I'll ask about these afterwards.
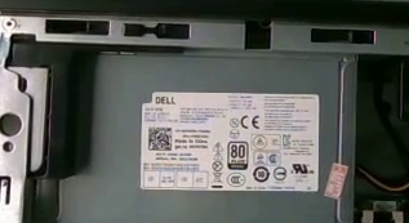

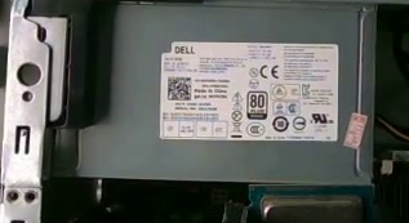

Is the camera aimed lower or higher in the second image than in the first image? lower
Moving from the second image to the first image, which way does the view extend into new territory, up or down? up
